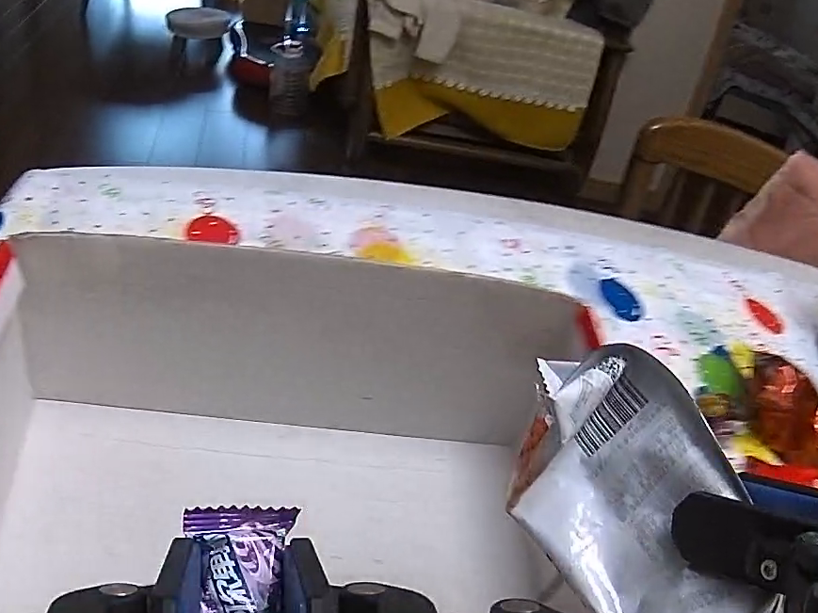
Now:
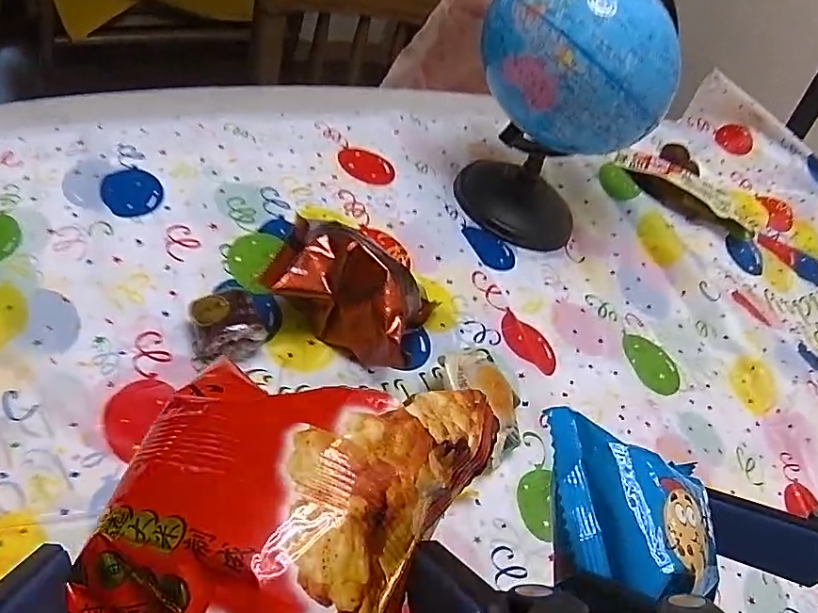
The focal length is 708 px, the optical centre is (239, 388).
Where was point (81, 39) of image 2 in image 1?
[393, 137]
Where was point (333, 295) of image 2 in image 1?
[789, 410]
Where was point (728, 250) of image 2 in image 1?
out of view
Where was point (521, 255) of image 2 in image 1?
out of view
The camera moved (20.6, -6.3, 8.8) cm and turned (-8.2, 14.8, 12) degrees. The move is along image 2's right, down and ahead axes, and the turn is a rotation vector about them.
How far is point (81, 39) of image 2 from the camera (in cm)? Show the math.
Same point in image 1: (393, 137)
Lens distortion: too large to triangulate
Estimated depth ≈ 176.1 cm
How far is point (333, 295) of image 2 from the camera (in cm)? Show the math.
Same point in image 1: (789, 410)
Lens distortion: too large to triangulate
Estimated depth ≈ 35.5 cm
